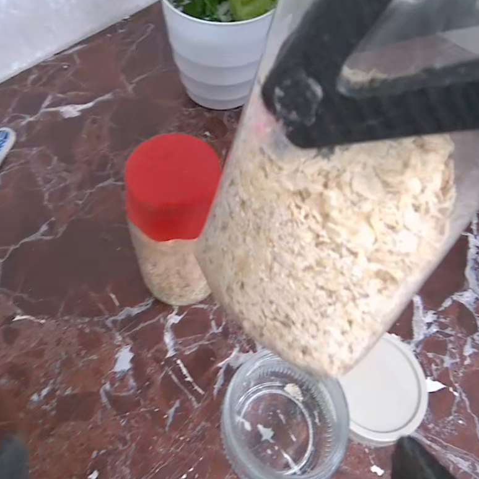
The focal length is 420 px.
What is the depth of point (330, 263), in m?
0.109
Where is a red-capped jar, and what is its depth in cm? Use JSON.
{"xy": [174, 166], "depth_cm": 27.9}
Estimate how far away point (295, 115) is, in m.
0.083
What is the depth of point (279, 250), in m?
0.115
